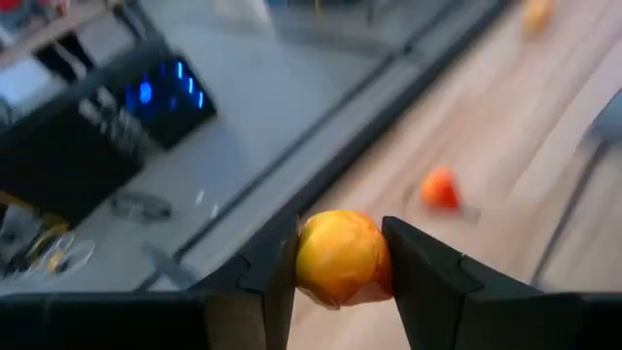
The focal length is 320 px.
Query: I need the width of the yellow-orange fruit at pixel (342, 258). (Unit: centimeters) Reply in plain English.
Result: The breadth of the yellow-orange fruit at pixel (342, 258) is about 2.7 cm.
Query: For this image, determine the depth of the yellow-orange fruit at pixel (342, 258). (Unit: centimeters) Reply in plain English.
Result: The estimated depth of the yellow-orange fruit at pixel (342, 258) from the camera is 8.5 cm.
